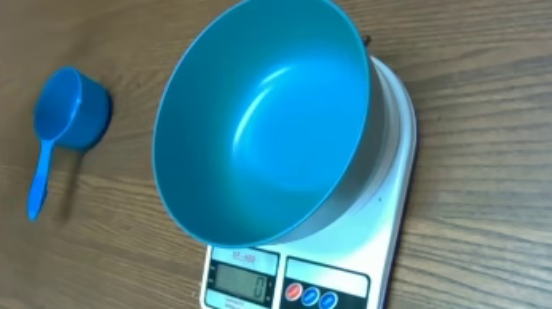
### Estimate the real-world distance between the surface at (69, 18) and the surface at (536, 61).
~58.9 centimeters

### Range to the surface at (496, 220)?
~31.9 centimeters

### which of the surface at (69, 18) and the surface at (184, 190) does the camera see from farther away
The surface at (69, 18)

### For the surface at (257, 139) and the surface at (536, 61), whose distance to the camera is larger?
The surface at (257, 139)

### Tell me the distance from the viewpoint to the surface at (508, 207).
~31.8 centimeters

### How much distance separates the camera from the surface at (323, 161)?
~35.7 centimeters

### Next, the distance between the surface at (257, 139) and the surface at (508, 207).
~17.9 centimeters

